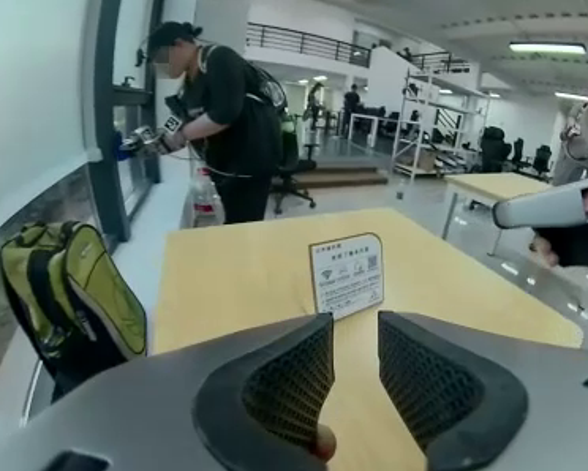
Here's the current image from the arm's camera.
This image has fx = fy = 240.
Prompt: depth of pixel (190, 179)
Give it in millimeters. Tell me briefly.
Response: In camera coordinates, pixel (190, 179) has a depth of 1920 millimeters.

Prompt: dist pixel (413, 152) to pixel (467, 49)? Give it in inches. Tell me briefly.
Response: Going straight from pixel (413, 152) to pixel (467, 49) covers 100.2 inches.

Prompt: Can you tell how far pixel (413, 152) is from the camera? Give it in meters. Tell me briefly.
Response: From where the picture was taken, pixel (413, 152) is about 3.730 meters away.

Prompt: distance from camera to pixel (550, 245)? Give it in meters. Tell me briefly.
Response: Seen from the camera, pixel (550, 245) lies at a depth of 0.134 meters.

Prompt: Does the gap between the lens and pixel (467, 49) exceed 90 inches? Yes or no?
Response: Yes

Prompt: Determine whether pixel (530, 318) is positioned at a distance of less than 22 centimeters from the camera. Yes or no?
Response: No

